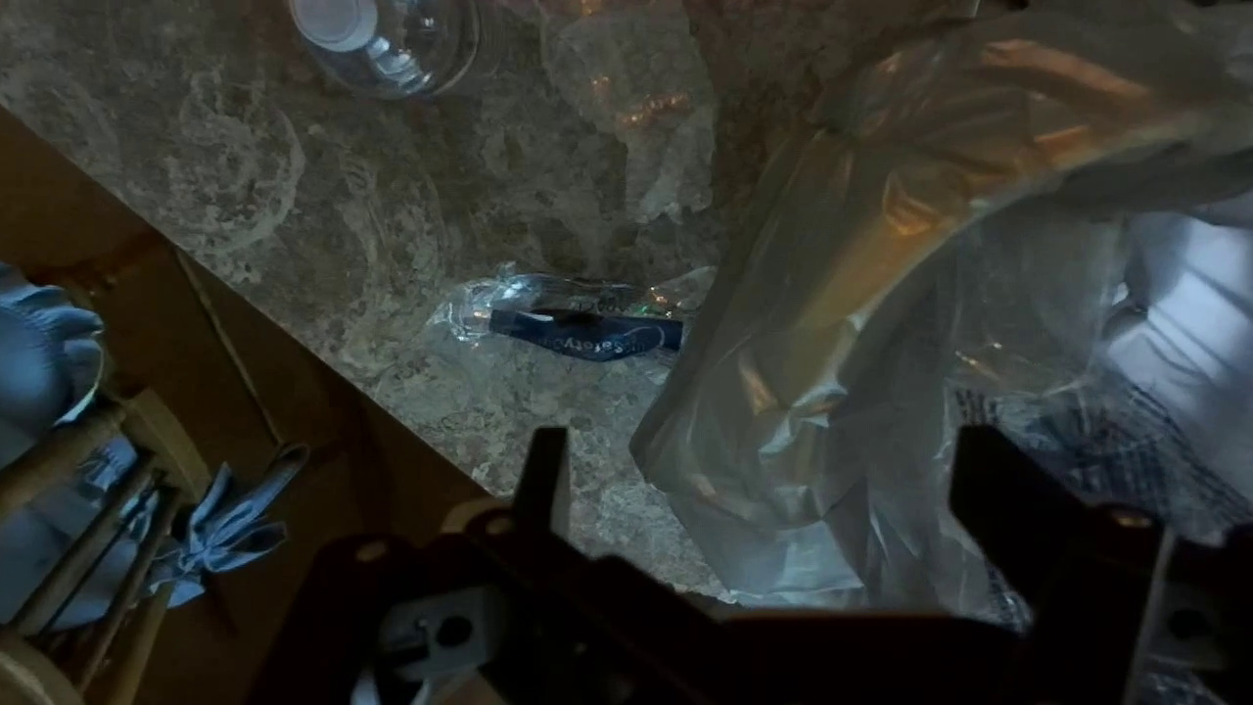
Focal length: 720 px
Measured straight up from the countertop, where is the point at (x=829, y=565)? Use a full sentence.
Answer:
The point at (x=829, y=565) is 271 mm above the countertop.
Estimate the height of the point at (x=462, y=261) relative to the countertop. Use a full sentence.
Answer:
Measured up from the countertop, the point at (x=462, y=261) is at 0 mm.
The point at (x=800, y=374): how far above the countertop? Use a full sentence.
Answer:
The point at (x=800, y=374) is 268 mm above the countertop.
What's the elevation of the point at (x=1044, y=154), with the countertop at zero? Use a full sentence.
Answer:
Relative to the countertop, the height of the point at (x=1044, y=154) is 265 mm.
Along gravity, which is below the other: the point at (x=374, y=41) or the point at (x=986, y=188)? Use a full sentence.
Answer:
Of the point at (x=374, y=41) and the point at (x=986, y=188), the point at (x=374, y=41) is lower.
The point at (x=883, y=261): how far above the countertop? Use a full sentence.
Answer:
Relative to the countertop, the height of the point at (x=883, y=261) is 266 mm.
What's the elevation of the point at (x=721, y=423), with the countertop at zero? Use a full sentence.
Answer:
Relative to the countertop, the height of the point at (x=721, y=423) is 250 mm.
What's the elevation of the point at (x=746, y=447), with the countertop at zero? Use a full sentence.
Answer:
Measured up from the countertop, the point at (x=746, y=447) is at 264 mm.
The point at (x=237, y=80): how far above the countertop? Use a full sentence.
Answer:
The point at (x=237, y=80) is 0 mm above the countertop.
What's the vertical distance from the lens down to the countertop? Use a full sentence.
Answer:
The camera is 469 mm above the countertop.
